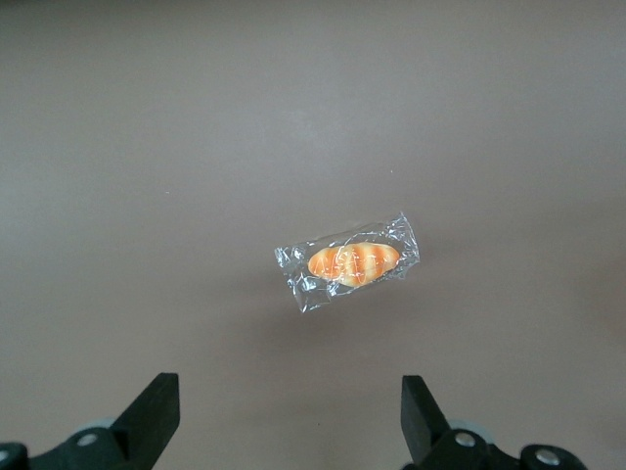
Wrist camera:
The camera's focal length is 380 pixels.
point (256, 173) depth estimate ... 22.1 inches
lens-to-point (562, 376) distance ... 23.8 inches
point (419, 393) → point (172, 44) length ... 22.6 inches
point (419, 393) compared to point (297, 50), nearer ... point (419, 393)
